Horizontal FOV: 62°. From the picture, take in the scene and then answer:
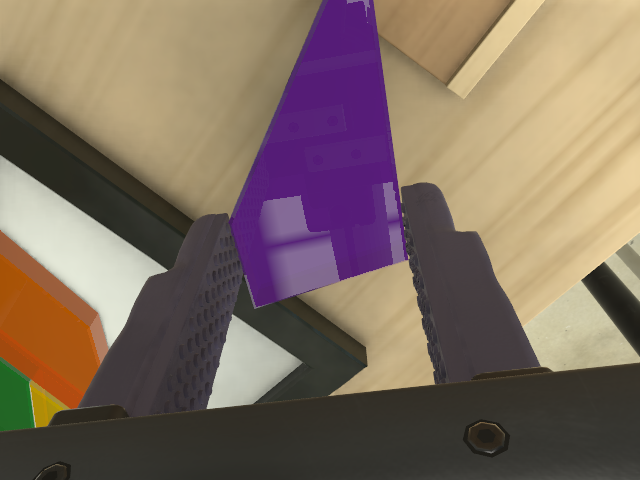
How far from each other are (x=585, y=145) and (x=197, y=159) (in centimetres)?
15.4

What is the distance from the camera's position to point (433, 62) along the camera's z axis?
185 millimetres

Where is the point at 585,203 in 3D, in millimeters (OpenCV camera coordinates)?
(111, -15, 221)

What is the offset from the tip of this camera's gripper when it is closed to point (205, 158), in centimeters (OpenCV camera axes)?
(-4.6, -3.0, 6.1)

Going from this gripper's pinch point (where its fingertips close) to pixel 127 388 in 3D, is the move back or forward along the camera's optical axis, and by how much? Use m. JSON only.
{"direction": "back", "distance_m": 0.061}

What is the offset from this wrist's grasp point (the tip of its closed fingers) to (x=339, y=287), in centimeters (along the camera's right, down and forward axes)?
(0.9, 2.5, 9.2)

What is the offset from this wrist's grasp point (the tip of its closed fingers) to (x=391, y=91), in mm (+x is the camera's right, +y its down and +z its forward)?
(27, -53, 47)

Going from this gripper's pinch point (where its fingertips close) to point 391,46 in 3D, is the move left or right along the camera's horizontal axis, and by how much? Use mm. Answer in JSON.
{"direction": "right", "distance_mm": 26}

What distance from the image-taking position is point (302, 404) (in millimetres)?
66

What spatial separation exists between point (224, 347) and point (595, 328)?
133.2 centimetres

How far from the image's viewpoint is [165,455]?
0.063 m

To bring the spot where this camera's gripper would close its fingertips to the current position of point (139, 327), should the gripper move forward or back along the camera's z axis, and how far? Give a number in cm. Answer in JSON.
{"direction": "back", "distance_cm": 4.5}

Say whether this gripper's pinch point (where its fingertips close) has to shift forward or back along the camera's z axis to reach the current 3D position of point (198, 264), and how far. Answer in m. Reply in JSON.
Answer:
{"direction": "back", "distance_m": 0.026}

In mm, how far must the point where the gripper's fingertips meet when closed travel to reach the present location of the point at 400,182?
76

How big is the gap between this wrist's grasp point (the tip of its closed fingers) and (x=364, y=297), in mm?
101

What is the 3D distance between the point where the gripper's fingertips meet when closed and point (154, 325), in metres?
0.060

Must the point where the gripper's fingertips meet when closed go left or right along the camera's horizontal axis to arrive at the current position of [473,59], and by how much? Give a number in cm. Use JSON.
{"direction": "right", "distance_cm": 5.3}

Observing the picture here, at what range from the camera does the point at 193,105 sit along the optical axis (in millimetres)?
203

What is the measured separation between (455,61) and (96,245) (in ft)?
0.531

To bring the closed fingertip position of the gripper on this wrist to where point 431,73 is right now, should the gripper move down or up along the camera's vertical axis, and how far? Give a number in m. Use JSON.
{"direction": "up", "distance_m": 0.056}
